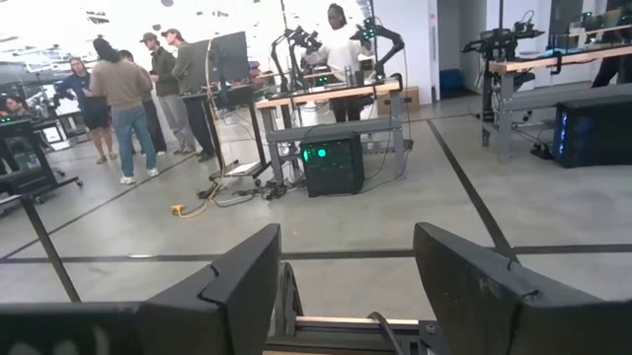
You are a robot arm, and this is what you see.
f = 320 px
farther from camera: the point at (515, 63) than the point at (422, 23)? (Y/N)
N.
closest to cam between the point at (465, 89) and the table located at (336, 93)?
The nearer one is the table located at (336, 93).
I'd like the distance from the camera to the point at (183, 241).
I'd estimate 234cm.
